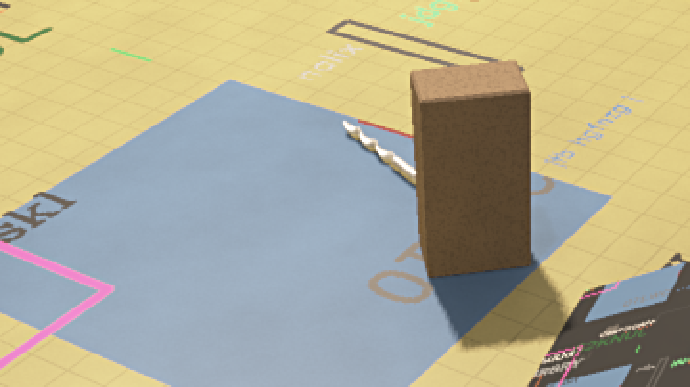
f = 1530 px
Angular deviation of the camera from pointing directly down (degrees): 59
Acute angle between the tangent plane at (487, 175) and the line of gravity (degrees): 0
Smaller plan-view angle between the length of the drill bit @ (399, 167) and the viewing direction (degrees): 28
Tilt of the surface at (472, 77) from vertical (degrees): 90
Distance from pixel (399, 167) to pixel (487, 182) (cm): 6.9
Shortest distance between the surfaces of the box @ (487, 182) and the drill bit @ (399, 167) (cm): 2.4
